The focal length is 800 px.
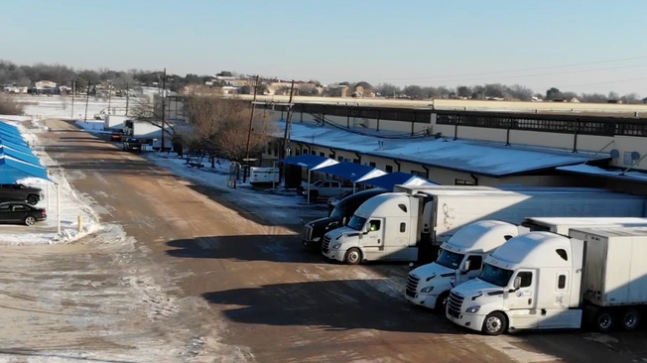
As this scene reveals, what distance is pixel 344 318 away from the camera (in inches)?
807

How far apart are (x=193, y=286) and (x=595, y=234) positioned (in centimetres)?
1177

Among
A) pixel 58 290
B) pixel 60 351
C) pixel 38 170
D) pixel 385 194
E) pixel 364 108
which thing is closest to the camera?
pixel 60 351

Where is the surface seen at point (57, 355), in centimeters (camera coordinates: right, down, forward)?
(-559, 367, 1708)

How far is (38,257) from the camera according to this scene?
1115 inches

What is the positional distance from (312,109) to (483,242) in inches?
2113

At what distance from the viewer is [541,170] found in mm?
34931

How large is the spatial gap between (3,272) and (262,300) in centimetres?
877

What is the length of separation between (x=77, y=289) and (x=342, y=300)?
7.65m

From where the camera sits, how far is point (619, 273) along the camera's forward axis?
19.5 meters

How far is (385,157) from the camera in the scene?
4501 cm

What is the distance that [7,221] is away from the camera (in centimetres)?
3455

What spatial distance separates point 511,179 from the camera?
3516cm

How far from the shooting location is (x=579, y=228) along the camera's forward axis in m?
20.9

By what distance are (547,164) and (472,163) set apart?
4313 millimetres

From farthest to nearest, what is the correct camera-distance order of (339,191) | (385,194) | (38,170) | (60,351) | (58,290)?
1. (339,191)
2. (38,170)
3. (385,194)
4. (58,290)
5. (60,351)

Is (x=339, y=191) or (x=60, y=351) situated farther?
(x=339, y=191)

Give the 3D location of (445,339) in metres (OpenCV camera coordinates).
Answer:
(2.90, 3.77, 18.77)

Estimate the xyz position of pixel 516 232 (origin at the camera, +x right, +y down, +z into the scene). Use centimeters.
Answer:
(553, 146, 2253)

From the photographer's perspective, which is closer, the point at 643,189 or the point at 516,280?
the point at 516,280

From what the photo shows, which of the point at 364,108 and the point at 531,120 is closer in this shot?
the point at 531,120

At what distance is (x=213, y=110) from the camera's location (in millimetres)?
71741

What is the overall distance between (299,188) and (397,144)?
696 centimetres
